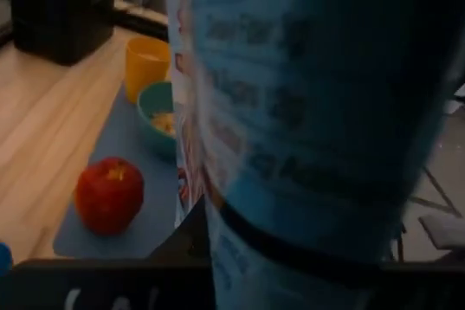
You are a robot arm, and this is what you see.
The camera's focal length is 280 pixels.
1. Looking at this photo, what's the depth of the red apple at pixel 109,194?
285 millimeters.
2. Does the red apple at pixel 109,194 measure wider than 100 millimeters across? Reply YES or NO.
NO.
